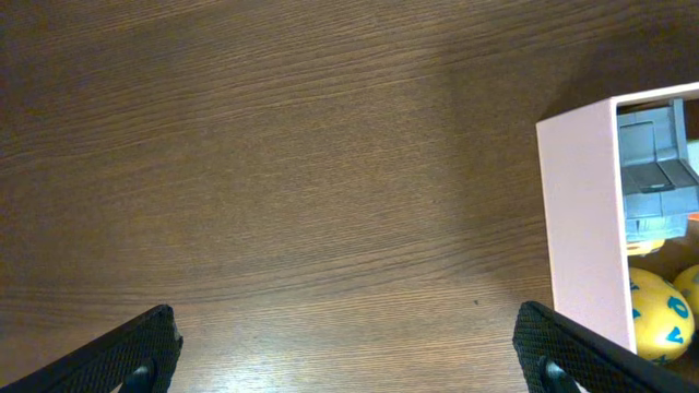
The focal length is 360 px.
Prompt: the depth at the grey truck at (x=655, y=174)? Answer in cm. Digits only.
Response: 20.7

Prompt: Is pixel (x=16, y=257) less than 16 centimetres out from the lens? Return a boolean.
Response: False

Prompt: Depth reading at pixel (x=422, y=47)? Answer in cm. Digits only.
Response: 29.1

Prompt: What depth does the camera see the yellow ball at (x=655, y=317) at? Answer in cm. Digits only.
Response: 22.6

